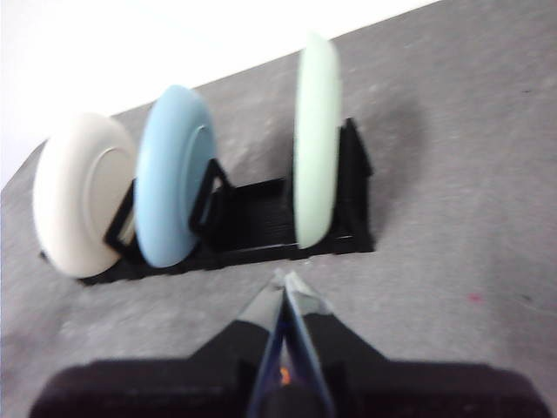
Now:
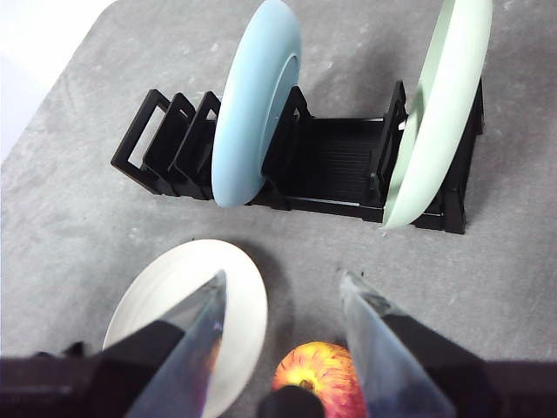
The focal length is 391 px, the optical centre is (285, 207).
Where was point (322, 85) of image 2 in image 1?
[241, 165]
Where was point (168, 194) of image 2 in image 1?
[100, 283]
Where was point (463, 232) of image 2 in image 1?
[373, 249]
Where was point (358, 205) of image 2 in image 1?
[281, 245]
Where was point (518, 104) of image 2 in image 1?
[394, 149]
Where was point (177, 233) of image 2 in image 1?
[112, 317]
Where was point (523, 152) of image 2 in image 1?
[406, 181]
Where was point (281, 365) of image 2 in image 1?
hidden
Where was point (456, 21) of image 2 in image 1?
[310, 62]
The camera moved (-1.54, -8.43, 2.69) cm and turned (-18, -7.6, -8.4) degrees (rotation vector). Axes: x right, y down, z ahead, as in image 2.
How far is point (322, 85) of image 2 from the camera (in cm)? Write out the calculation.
Same point in image 1: (241, 165)
Lens distortion: small
Corrected for the turn = (241, 165) rotated by (18, 7.6, 8.4) degrees = (308, 30)
Shift in y = 30 - 85 = -55 px
Pixels from centre = 30 - 207 = -177 px
Depth = (focal length · move down - pixels from centre · move ahead) / shift = (391 · (-8.43) - (-177) · 2.69) / (-55) = (-3296.13 - (-476.13)) / (-55) = -2820 / (-55) = 51.3 cm
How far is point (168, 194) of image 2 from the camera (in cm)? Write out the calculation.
Same point in image 1: (100, 283)
Lens distortion: small
Corrected for the turn = (100, 283) rotated by (18, 7.6, 8.4) degrees = (161, 136)
Shift in y = 136 - 194 = -58 px
Pixels from centre = 136 - 207 = -71 px
Depth = (focal length · move down - pixels from centre · move ahead) / shift = (391 · (-8.43) - (-71) · 2.69) / (-58) = (-3296.13 - (-190.99)) / (-58) = -3105.14 / (-58) = 53.5 cm
